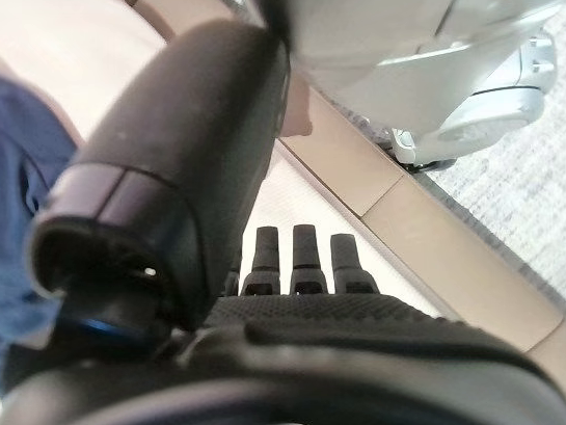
depth at the point at (380, 154): 378 millimeters
the point at (511, 228) camera depth: 532 millimeters
the point at (511, 228) → the point at (17, 1) length: 752 millimeters
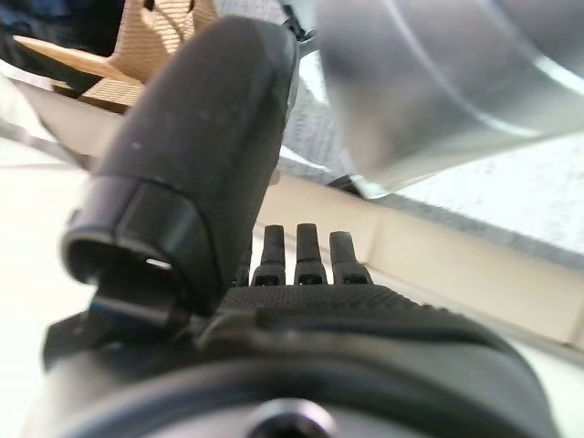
depth at the point at (152, 20): 480 millimeters
the point at (477, 170) camera depth: 488 millimeters
the point at (36, 102) → the point at (27, 101) length: 18 millimeters
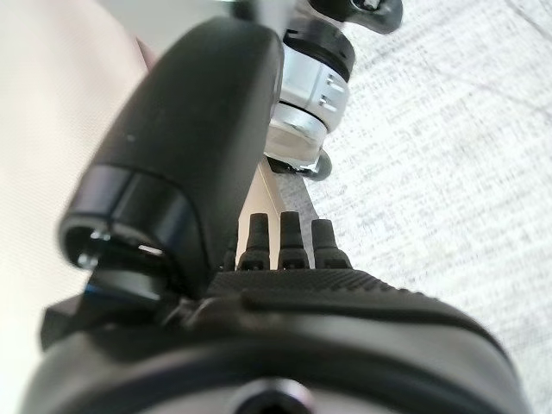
depth at the point at (480, 200): 479 millimeters
the point at (28, 34) camera depth: 281 millimeters
the point at (28, 34) → the point at (466, 239) length: 721 millimeters
